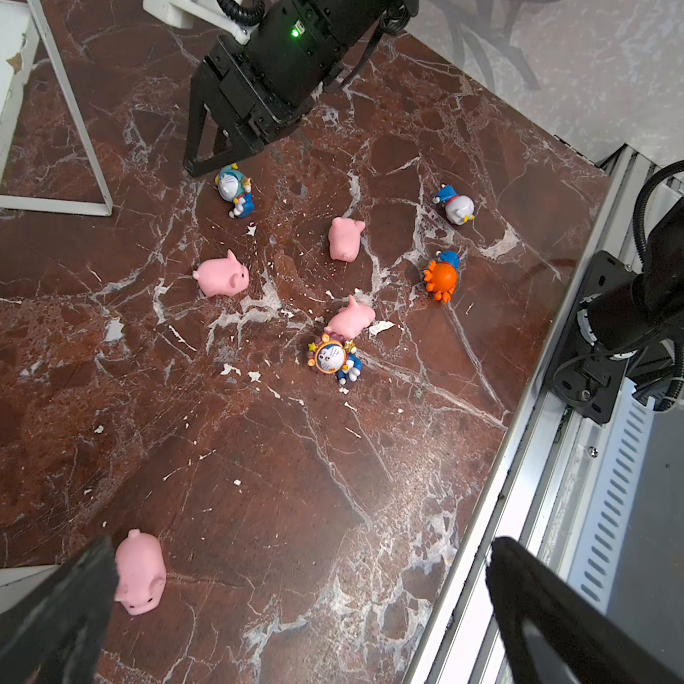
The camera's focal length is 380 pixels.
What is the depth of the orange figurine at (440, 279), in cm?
38.0
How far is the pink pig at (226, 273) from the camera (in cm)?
33.2
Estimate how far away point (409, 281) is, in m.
0.406
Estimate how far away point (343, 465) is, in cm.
32.8
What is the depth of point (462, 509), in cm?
33.5
